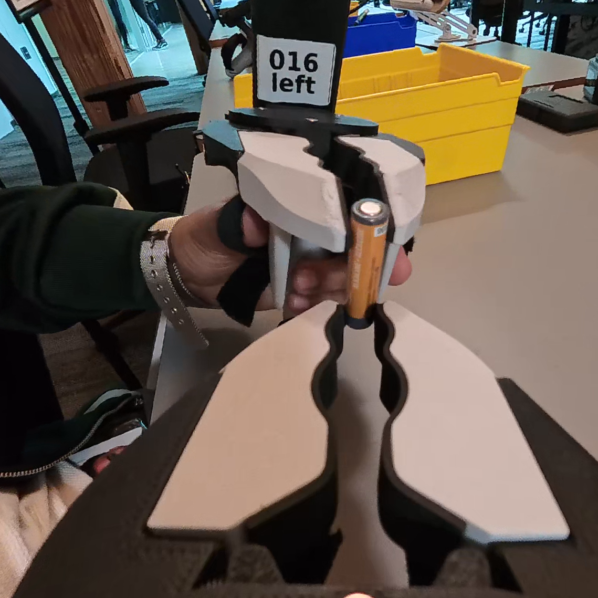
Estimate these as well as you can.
I need to know: is the spot at pixel 152,288 nearer the camera than the spot at pixel 365,452 is?
No
How far is the spot at pixel 355,217 from where the picture was taken? Answer in inches. Number only.
4.5
Give me the depth of the spot at pixel 478,318. Answer in inches. Number only.
11.0
Quick one: depth of the spot at pixel 477,138? Answer in inches. Number only.
17.1
Depth to the spot at pixel 467,31, please. Answer in inches. Number only.
43.5
What's the range from the camera to the spot at pixel 402,274? Answer in inches. Number only.
8.2
Kindly provide the distance between the spot at pixel 152,288 and the spot at pixel 402,274. Answer in inches. Number only.
6.3
